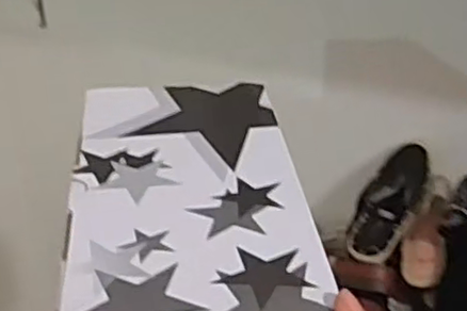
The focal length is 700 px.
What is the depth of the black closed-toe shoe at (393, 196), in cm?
113.0
